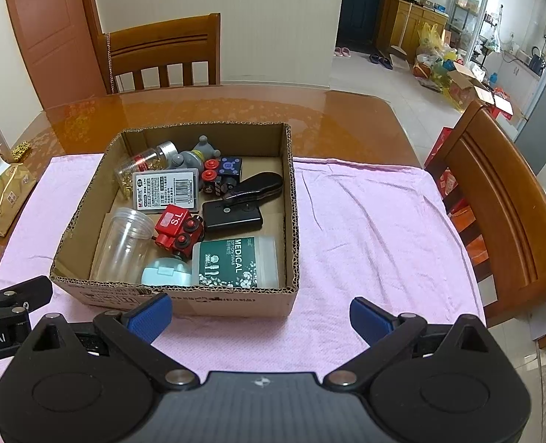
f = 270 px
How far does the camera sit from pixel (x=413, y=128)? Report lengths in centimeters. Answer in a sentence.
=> The range from the camera to pixel (x=413, y=128) is 188.5 cm.
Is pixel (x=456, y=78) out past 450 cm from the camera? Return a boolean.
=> False
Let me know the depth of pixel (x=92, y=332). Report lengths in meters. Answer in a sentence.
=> Looking through the camera, pixel (x=92, y=332) is about 0.075 m away.
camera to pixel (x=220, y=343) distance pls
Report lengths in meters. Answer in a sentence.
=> Seen from the camera, pixel (x=220, y=343) lies at a depth of 0.263 m.
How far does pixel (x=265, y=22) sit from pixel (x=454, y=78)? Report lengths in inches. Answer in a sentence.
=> A string stretched from pixel (x=454, y=78) to pixel (x=265, y=22) would measure 82.5 in.
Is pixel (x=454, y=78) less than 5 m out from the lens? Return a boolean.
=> True
